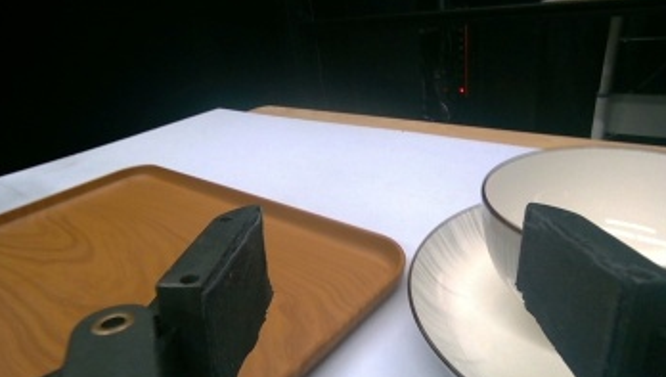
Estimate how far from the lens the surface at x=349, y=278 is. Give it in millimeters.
About 258 millimeters.
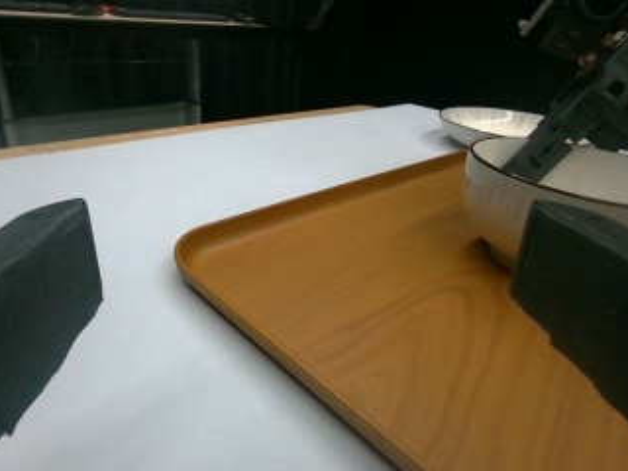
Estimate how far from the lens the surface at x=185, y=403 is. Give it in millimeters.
About 155 millimeters.
